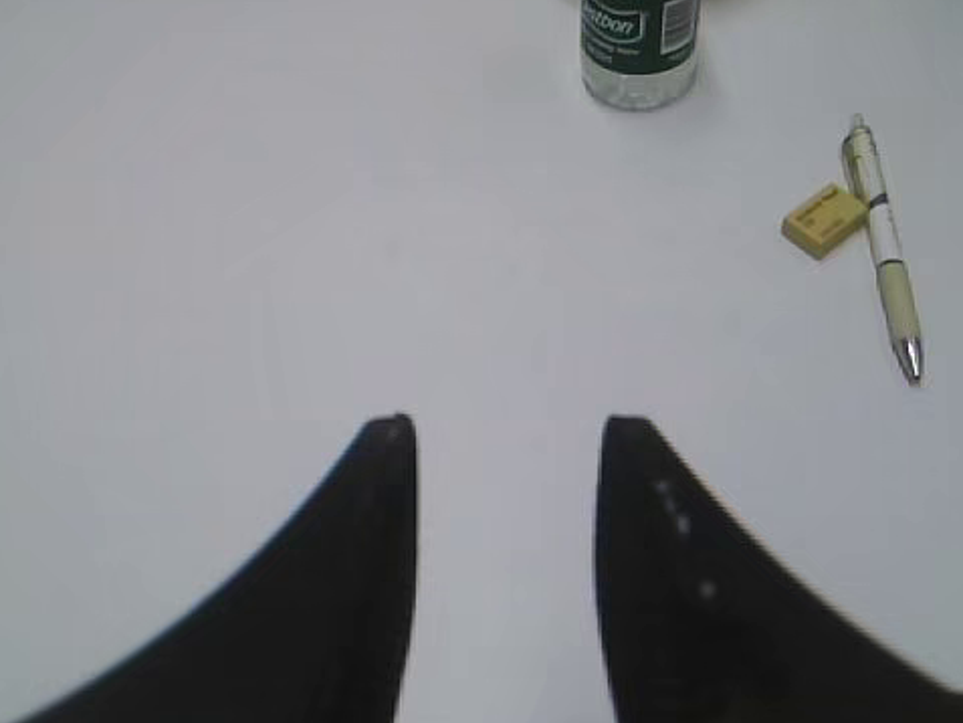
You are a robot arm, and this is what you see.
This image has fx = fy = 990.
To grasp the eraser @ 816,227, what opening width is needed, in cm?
2 cm

